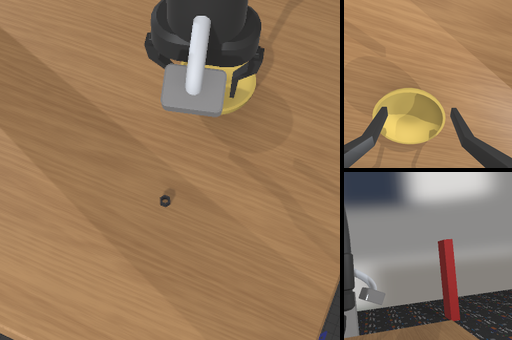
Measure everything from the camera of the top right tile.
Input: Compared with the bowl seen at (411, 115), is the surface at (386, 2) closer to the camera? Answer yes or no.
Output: yes
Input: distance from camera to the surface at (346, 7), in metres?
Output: roughly 0.082 m
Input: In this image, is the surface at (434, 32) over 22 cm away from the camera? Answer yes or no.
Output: no
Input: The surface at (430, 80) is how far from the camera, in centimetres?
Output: roughly 11.8 cm
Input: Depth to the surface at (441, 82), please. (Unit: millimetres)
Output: roughly 120 mm
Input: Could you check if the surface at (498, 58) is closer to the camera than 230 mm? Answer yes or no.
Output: yes
